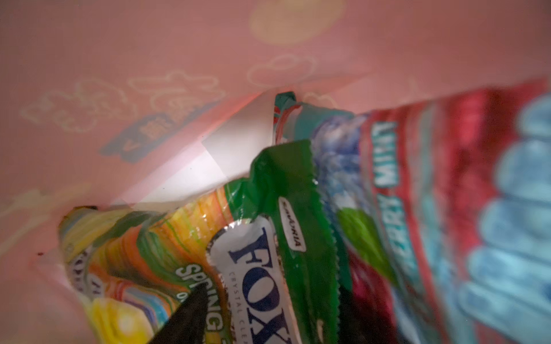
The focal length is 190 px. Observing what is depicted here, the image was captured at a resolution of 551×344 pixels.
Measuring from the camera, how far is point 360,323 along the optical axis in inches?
2.40

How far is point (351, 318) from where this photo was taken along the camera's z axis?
0.205 ft

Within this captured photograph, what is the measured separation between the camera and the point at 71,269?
0.366 ft

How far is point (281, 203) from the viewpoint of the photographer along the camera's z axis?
0.270 feet

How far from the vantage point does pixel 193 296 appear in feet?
0.260

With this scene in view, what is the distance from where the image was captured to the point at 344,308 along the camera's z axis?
0.214 ft

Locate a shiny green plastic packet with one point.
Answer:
[292, 208]

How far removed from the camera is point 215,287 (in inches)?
3.66

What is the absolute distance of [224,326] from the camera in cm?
8.8
